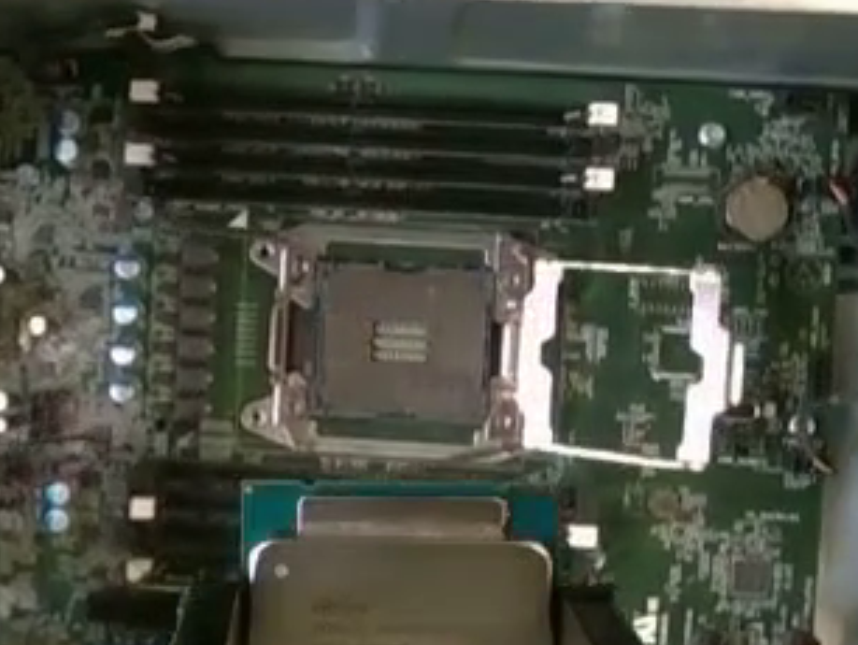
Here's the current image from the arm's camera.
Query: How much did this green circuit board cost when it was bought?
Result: I can't tell the board's price from a photo.
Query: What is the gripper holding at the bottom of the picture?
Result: A computer processor
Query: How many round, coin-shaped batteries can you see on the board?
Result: There is one coin-shaped battery.
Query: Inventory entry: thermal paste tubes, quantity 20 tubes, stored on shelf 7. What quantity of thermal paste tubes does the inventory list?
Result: The inventory lists 20 tubes of thermal paste.
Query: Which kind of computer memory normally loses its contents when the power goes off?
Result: RAM
Query: I'm curious how wide the load plate at pixel column 637, row 371 is. Give it in centimeters. No need to be exact.
Result: 7 cm
